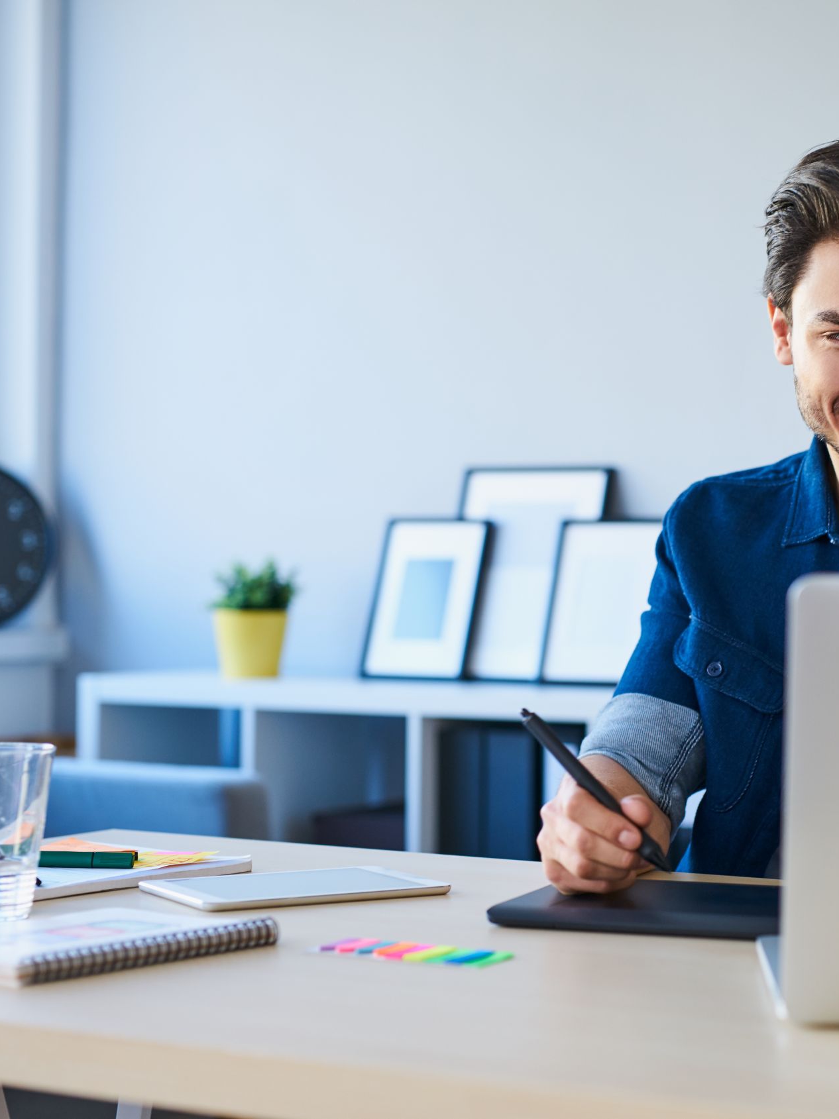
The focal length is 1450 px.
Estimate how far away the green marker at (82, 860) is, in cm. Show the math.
Opposite edges: (38, 859), (137, 859)
Real span across the view ≈ 7.9 cm
Span in the image = 137 - 38 = 99 px
Depth = focal length * real span / span in the image = 1450 * 7.9 / 99 = 115.7 cm
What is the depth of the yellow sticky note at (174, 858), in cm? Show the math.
Opposite edges: (135, 858), (214, 858)
Real span across the view ≈ 6.7 cm
Span in the image = 214 - 135 = 79 px
Depth = focal length * real span / span in the image = 1450 * 6.7 / 79 = 123.0 cm
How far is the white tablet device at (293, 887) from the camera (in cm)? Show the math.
Opposite edges: (163, 897), (431, 879)
Real span across the view ≈ 20.3 cm
Span in the image = sqrt((431 - 163)^2 + (897 - 879)^2) = 269 px
Depth = focal length * real span / span in the image = 1450 * 20.3 / 269 = 109.4 cm
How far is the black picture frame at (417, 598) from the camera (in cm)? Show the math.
Opposite edges: (440, 519), (410, 678)
Real span across the view ≈ 33.2 cm
Span in the image = sqrt((440 - 410)^2 + (678 - 519)^2) = 162 px
Depth = focal length * real span / span in the image = 1450 * 33.2 / 162 = 297.2 cm
